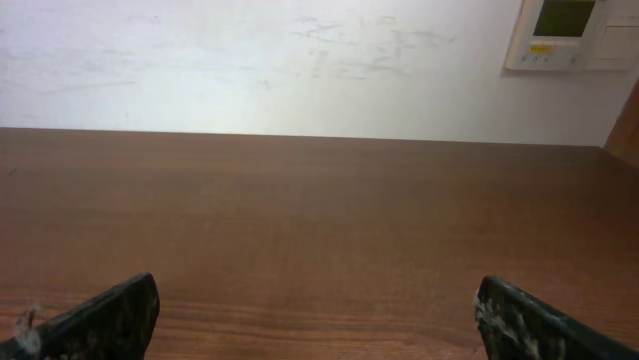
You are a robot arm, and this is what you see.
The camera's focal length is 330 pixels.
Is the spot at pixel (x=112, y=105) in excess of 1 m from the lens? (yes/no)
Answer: no
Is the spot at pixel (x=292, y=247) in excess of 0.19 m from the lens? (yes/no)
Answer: yes
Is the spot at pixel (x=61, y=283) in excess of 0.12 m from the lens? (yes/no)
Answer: yes
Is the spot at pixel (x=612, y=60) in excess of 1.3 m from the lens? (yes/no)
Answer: no
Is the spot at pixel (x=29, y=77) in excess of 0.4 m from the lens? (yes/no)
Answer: yes
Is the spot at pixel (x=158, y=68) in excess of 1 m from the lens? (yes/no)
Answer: no
